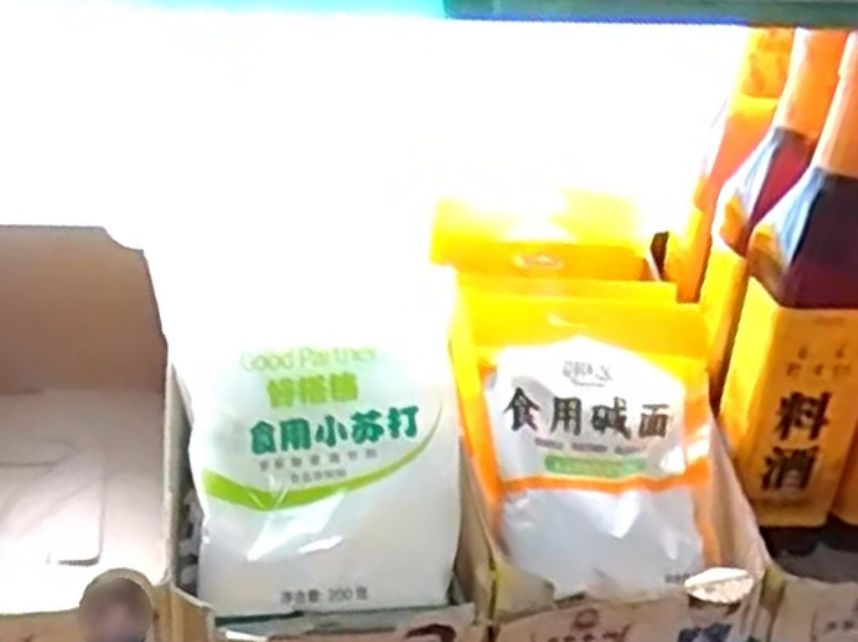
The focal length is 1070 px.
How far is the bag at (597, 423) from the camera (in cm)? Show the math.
Edge pixels: (569, 293), (569, 597)
Physical span ≈ 15.3 cm
Span in pixels = 597 − 293 = 304 px
Depth = focal length × physical span ÷ span in pixels = 1070 × 15.3 ÷ 304 = 53.9 cm
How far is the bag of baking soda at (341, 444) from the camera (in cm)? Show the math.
Edge pixels: (328, 277), (328, 613)
Physical span ≈ 16.3 cm
Span in pixels = 613 − 277 = 336 px
Depth = focal length × physical span ÷ span in pixels = 1070 × 16.3 ÷ 336 = 51.9 cm
